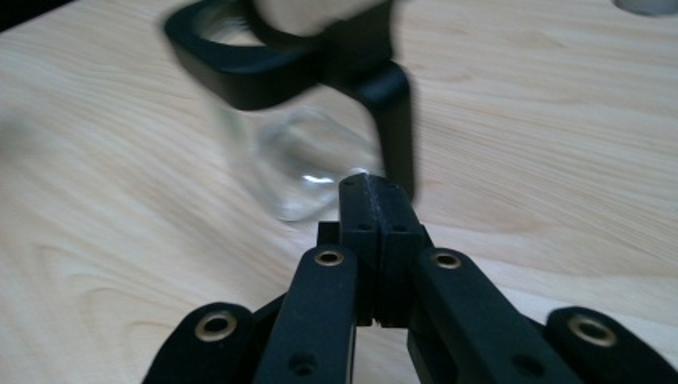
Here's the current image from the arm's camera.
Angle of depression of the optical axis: 50 deg
